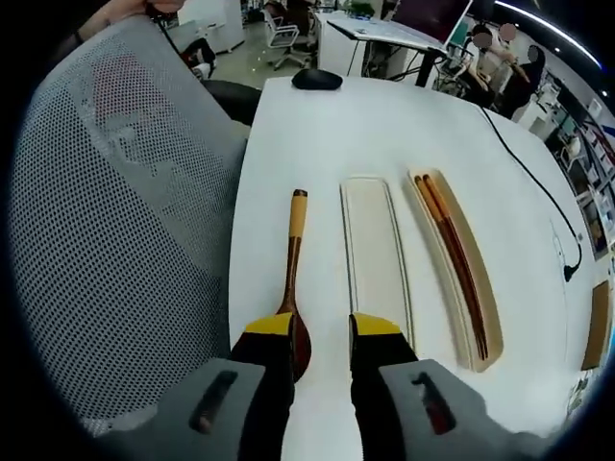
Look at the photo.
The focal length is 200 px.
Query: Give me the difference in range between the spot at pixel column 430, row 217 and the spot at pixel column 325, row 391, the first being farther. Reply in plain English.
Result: The spot at pixel column 430, row 217 sits 2.8 in further back.
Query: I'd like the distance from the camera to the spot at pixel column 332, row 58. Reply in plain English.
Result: Around 57.6 in.
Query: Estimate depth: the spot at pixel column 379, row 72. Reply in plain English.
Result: 76.0 in.
